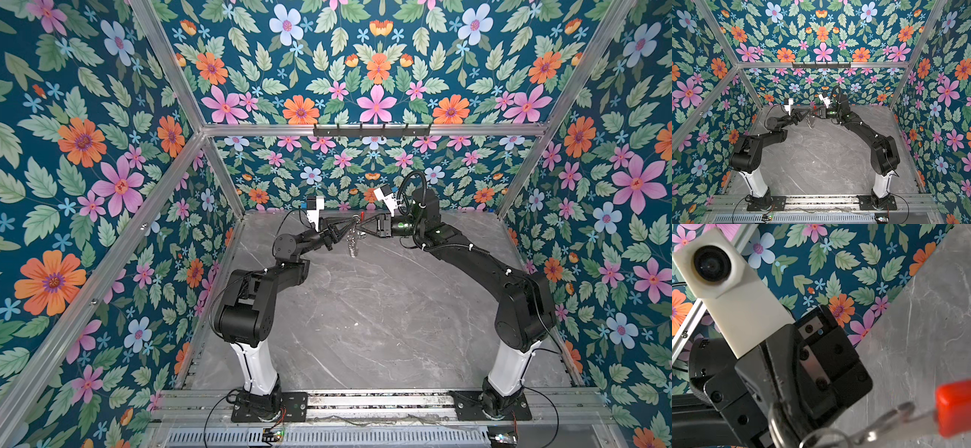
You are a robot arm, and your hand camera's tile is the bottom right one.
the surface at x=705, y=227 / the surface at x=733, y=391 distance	51.1 cm
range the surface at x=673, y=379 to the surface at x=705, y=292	64.1 cm
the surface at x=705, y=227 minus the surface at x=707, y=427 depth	27.4 cm
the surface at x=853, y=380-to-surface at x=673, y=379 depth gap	49.0 cm
